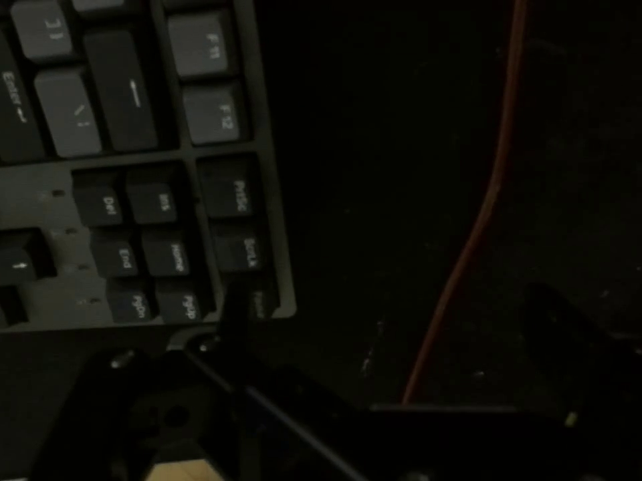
Input: Does point (513,83) fall at a range of less than 8 centimetres from the camera?
Output: No.
Input: Work out how far point (153,204) is from the camera's viewpoint. No need to be exact. Write numbers in words.
Output: Fourteen centimetres.
Input: Which is closest to the camera between point (464,391) and point (440,188)?
Output: Point (440,188).
Input: How far away does point (255,253) sit from the point where this was shot? No need to be exact. Write numbers in words.
Output: Fifteen centimetres.
Input: Depth reading at point (228,268)? No need to be exact. Write numbers in words.
Output: Fifteen centimetres.
